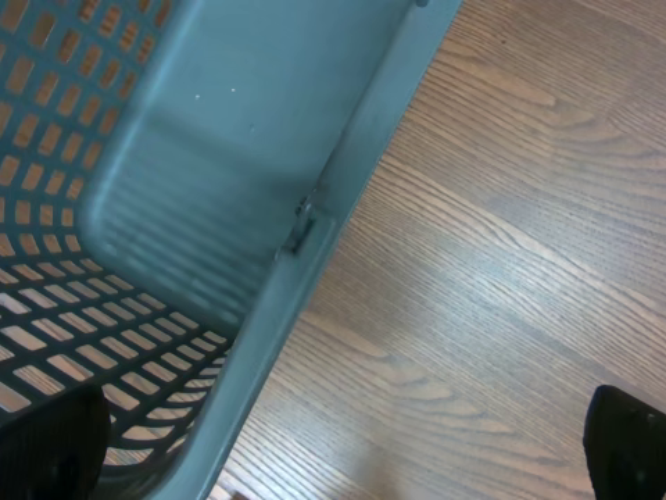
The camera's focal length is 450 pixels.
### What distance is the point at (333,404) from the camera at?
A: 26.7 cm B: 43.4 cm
B

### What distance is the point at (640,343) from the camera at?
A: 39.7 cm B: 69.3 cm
A

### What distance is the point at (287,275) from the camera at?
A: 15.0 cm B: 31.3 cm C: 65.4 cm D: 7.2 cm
A

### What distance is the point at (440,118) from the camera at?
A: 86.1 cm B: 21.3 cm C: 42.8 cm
C

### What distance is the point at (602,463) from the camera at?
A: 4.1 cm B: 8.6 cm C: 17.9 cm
B

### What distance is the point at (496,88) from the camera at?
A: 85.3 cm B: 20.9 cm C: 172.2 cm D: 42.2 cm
D

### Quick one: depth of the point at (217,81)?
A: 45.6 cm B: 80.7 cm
A

